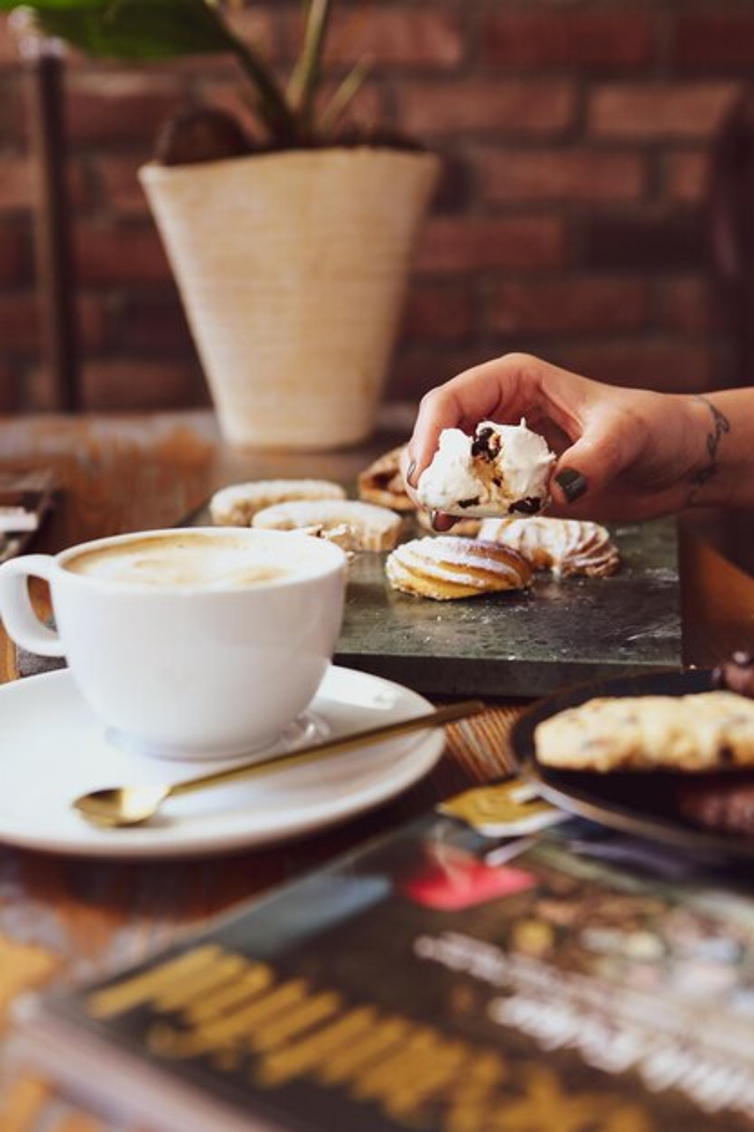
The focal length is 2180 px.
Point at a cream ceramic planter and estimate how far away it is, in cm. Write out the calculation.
Pixel: (295, 284)
Opposite edges: (292, 447), (295, 154)
Size in pixels = √((295 - 292)² + (447 - 154)²) = 293 px
True size ≈ 17.9 cm
Distance from the camera = focal length × true size / size in pixels = 2180 × 17.9 / 293 = 133.2 cm
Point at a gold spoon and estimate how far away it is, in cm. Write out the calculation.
Pixel: (154, 798)
Opposite edges: (82, 816), (483, 704)
Size in pixels = √((483 - 82)² + (816 - 704)²) = 416 px
True size ≈ 12.9 cm
Distance from the camera = focal length × true size / size in pixels = 2180 × 12.9 / 416 = 67.6 cm
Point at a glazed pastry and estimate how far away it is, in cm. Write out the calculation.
Pixel: (337, 516)
Opposite edges: (257, 512), (402, 528)
Size in pixels = √((402 - 257)² + (528 - 512)²) = 146 px
True size ≈ 6.8 cm
Distance from the camera = focal length × true size / size in pixels = 2180 × 6.8 / 146 = 101.5 cm
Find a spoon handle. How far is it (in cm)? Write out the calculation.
Pixel: (333, 747)
Opposite edges: (167, 794), (485, 704)
Size in pixels = √((485 - 167)² + (794 - 704)²) = 330 px
True size ≈ 10.6 cm
Distance from the camera = focal length × true size / size in pixels = 2180 × 10.6 / 330 = 70.0 cm
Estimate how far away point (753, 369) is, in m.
1.68
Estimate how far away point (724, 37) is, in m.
1.68
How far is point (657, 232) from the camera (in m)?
1.73
